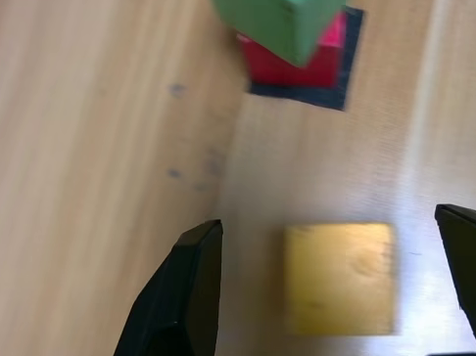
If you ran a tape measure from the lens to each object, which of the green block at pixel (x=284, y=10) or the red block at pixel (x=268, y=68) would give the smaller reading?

The green block.

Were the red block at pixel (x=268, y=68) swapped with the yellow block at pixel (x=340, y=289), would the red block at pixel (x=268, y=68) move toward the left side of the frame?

No.

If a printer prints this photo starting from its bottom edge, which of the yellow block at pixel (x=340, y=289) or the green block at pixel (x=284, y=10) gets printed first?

The yellow block.

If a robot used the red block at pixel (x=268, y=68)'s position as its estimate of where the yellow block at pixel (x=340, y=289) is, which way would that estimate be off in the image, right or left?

Left.

